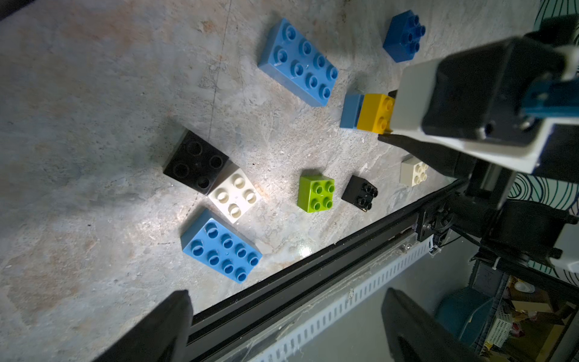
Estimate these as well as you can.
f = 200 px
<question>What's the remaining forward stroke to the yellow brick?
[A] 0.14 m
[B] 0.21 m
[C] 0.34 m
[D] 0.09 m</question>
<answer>[A]</answer>
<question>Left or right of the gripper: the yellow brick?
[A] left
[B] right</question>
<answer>[B]</answer>
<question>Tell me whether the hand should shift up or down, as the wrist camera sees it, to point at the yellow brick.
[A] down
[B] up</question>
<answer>[B]</answer>
